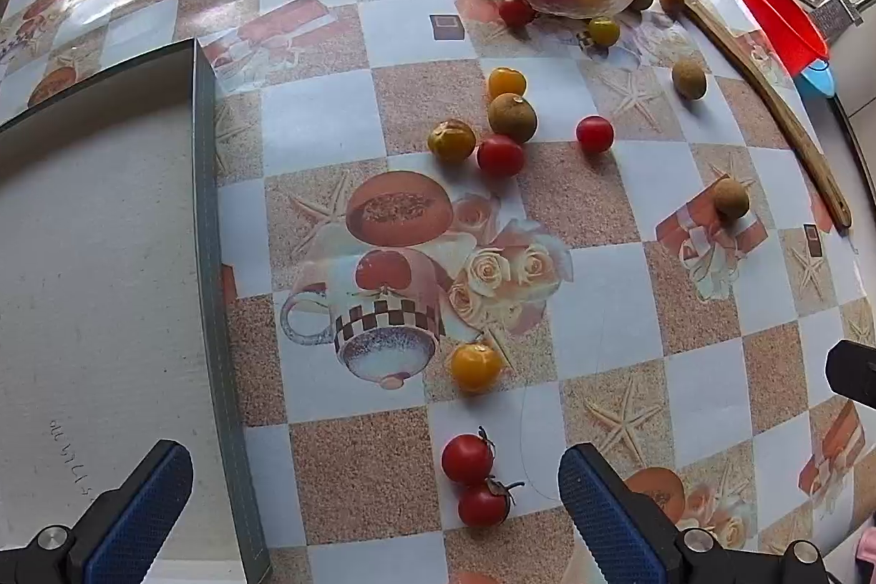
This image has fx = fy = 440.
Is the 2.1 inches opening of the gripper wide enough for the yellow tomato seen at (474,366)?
yes
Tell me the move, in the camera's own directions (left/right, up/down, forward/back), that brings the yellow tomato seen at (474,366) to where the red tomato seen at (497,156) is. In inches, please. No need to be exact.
1 inch right, 4 inches up, 0 inches forward
